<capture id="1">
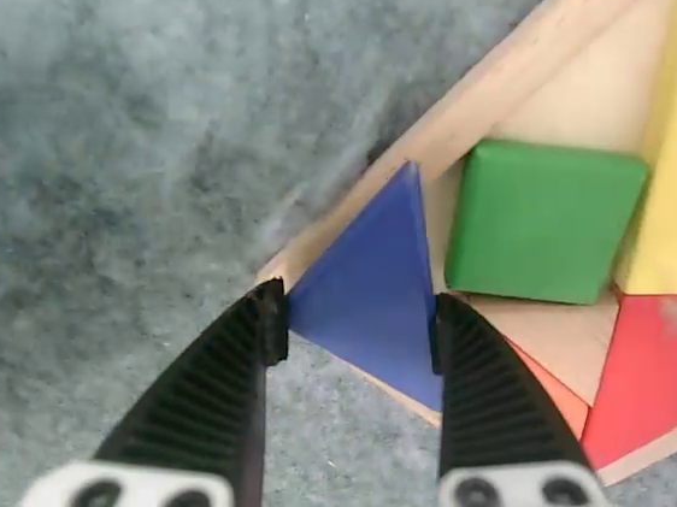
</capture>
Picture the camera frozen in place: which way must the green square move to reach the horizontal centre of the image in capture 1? left
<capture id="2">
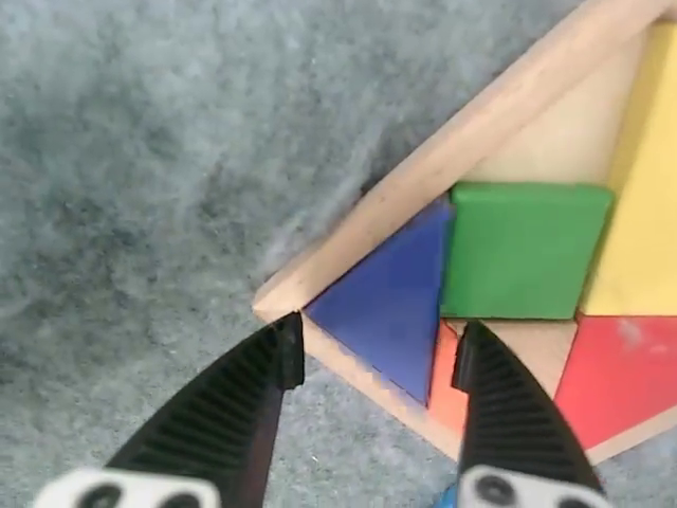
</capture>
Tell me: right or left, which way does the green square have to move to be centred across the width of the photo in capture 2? left
